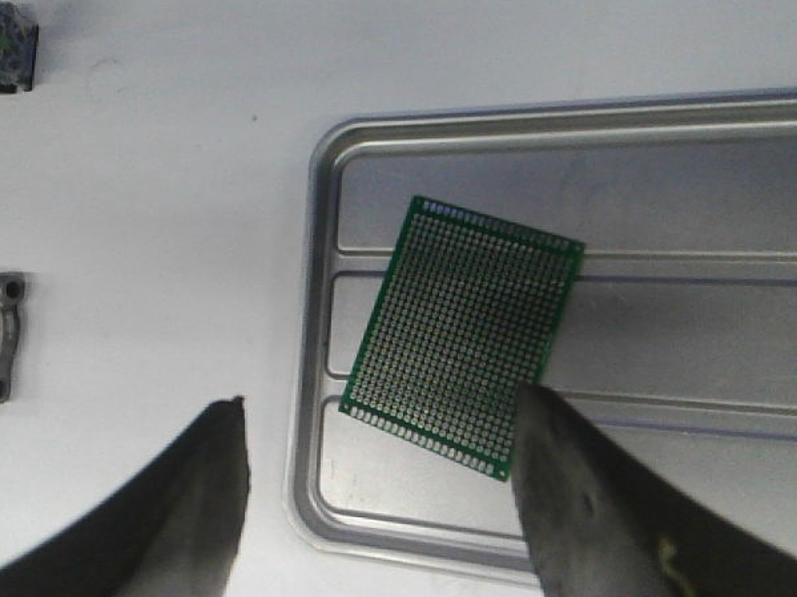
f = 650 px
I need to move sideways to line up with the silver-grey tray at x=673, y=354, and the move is nine centimetres right.
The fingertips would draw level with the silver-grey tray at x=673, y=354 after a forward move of eight centimetres.
